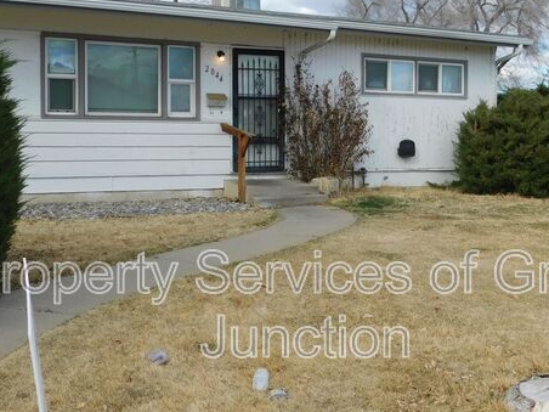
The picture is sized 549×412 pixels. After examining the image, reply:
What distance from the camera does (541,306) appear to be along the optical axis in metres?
4.37

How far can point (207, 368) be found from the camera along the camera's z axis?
11.2ft

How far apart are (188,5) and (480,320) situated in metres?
7.49

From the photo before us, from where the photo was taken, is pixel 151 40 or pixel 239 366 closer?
pixel 239 366

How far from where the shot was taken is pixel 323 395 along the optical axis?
3.07 m

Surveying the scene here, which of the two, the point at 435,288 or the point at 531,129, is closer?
the point at 435,288

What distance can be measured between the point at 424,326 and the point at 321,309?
0.72 m

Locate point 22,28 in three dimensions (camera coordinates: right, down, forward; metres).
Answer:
(-3.76, -2.66, 9.46)

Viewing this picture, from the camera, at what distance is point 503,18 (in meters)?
37.7

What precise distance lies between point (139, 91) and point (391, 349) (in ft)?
25.2

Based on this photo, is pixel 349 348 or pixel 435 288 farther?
pixel 435 288

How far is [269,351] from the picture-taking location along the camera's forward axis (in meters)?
3.63

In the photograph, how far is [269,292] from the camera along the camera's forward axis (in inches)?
187

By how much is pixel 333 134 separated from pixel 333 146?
8.4 inches

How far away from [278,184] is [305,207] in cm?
122

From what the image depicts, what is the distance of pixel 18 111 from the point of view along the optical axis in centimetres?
962

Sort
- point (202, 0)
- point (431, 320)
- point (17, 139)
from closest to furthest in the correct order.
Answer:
point (431, 320), point (17, 139), point (202, 0)

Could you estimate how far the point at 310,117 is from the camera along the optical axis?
433 inches

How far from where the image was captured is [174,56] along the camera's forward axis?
10.4 metres

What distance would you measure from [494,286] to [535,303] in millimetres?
458

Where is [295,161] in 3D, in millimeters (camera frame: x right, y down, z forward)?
(385, -810, 11255)

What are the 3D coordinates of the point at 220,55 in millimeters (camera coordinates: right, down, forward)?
(-914, -2558, 10606)

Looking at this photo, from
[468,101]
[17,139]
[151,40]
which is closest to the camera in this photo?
[17,139]
